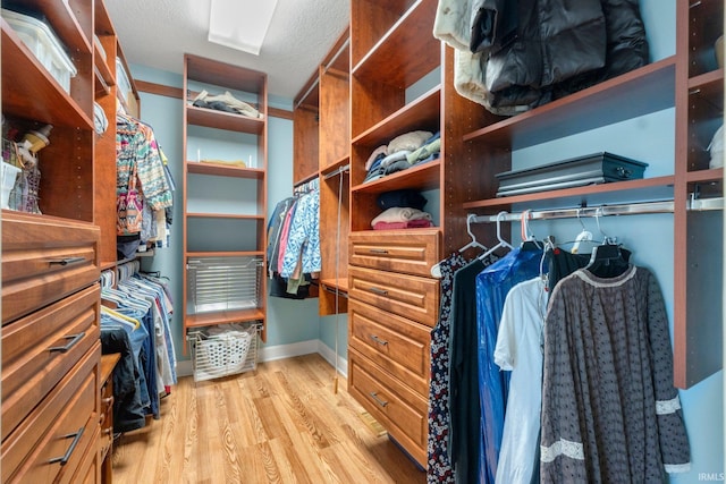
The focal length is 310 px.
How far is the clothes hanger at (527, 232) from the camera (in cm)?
105.4
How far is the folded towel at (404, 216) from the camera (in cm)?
162.9
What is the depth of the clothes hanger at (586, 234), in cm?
101.3
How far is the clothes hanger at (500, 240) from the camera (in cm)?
117.6
